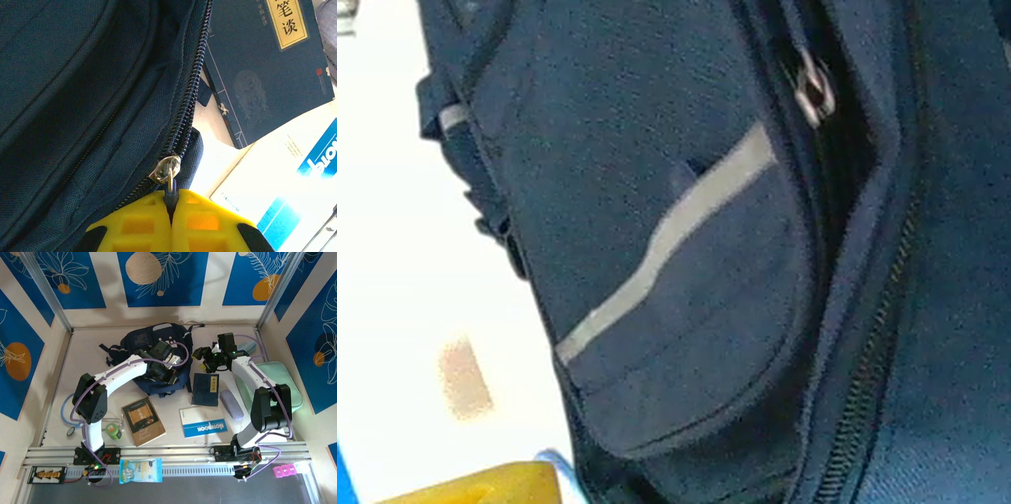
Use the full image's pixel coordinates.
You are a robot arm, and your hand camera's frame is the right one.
left or right from the fingertips to the bag near x=749, y=149: left
remaining fingertip advance to the bag near x=749, y=149: 0.108 metres
